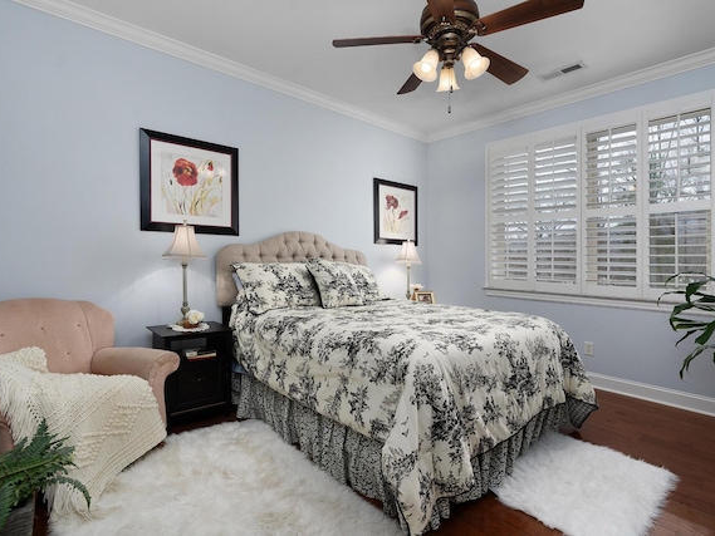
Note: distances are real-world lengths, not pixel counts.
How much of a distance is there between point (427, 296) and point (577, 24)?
8.94 feet

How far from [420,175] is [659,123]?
2510mm

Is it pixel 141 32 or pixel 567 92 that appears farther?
pixel 567 92

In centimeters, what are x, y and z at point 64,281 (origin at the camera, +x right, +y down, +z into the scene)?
(-193, 9, 261)

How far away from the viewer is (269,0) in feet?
8.21

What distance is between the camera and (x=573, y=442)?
8.13 feet

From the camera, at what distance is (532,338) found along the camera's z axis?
2.24 metres

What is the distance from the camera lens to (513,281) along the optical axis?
4.26m

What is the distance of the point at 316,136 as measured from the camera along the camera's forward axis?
3.97 metres

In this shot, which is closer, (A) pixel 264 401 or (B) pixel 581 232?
(A) pixel 264 401

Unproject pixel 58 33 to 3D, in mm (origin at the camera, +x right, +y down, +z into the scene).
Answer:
(-1940, -1525, 2572)

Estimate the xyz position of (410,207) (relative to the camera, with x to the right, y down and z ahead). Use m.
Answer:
(0.67, -0.76, 4.94)

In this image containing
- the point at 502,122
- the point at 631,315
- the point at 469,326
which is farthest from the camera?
the point at 502,122

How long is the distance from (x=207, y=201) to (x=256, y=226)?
0.48 m

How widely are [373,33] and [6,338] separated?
302 centimetres

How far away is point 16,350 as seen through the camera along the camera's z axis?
217cm

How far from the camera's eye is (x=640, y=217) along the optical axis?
3.37 m

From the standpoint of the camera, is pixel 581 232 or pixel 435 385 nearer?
pixel 435 385

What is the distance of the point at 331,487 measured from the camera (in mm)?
1993

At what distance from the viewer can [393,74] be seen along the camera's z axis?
3.44 meters

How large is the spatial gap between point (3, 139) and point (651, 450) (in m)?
4.42

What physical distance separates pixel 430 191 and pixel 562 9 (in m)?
3.34

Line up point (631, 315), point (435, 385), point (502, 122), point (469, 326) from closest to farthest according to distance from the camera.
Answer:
point (435, 385) → point (469, 326) → point (631, 315) → point (502, 122)
